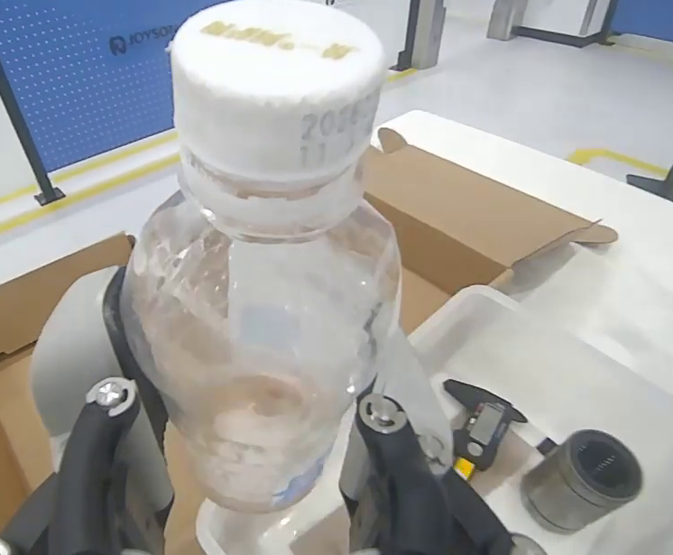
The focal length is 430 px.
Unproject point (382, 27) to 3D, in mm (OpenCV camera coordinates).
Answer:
(334, -1826, 3333)

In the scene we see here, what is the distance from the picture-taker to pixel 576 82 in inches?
134.07

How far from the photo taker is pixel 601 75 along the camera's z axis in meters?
3.57

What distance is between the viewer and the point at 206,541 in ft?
0.72

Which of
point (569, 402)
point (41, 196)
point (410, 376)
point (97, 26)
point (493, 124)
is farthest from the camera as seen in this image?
point (493, 124)

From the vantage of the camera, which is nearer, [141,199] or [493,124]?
[141,199]

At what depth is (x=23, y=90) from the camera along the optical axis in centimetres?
182.1

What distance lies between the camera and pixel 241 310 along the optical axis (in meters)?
0.08

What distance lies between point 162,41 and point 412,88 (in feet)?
5.76

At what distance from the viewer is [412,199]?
56.0 centimetres

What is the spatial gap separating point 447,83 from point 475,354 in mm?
3311

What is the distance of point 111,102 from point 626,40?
169.68 inches

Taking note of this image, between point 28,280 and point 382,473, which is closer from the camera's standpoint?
point 382,473

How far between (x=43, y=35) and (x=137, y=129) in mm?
670

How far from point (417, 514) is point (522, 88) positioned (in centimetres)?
369.3

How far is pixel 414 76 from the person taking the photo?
3.42 metres

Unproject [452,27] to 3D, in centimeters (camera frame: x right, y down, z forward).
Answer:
(110.7, -241.9, 451.9)

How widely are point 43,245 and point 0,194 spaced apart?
0.49m

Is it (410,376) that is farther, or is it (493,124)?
(493,124)

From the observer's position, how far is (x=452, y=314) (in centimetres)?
37.7

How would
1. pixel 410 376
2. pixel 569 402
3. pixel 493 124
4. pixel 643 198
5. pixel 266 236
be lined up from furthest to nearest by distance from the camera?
pixel 493 124, pixel 643 198, pixel 569 402, pixel 410 376, pixel 266 236

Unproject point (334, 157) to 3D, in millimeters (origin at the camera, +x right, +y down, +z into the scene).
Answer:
(0, -19, 69)

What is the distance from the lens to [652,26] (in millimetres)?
3876
